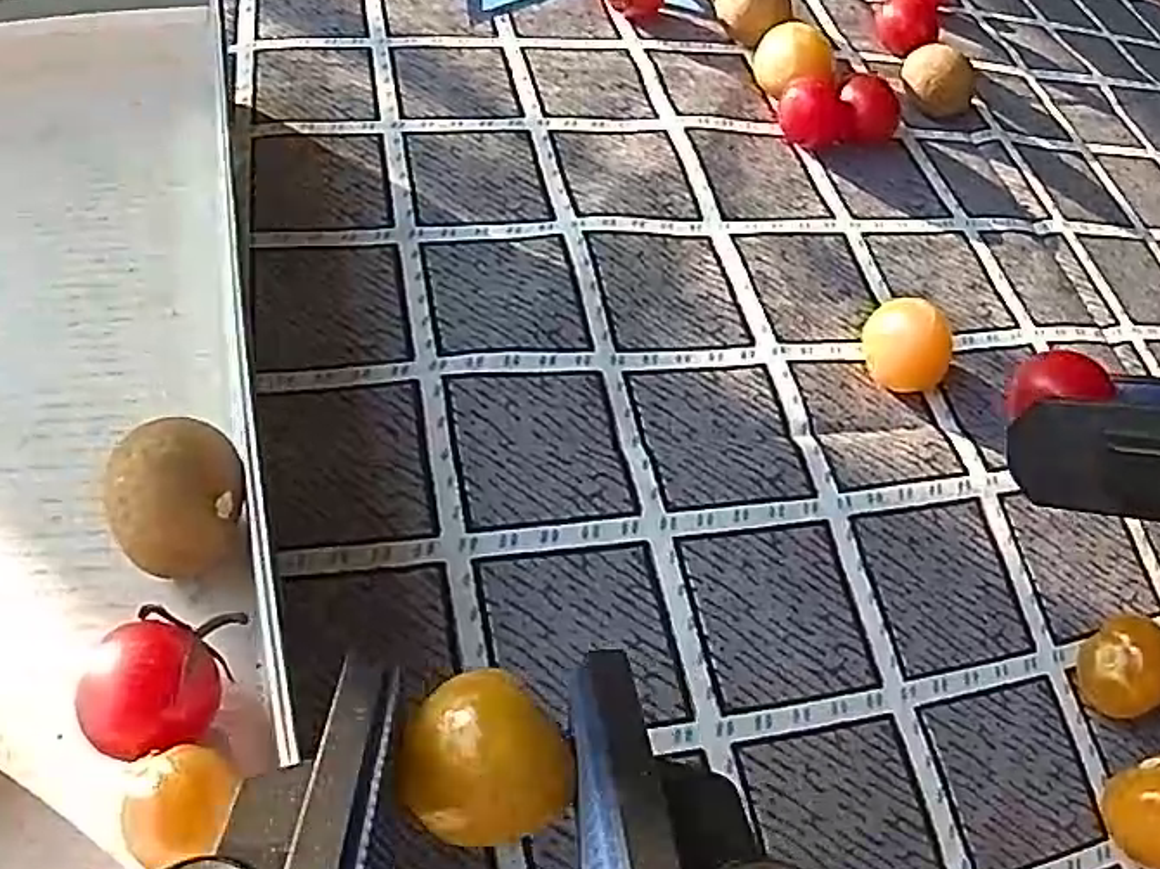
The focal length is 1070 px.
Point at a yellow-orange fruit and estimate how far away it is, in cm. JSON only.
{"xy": [480, 759], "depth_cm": 10.6}
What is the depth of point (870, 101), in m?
0.287
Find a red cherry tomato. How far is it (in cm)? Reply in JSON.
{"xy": [146, 691], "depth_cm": 15.0}
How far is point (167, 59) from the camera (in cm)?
25.8
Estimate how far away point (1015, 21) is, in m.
0.378
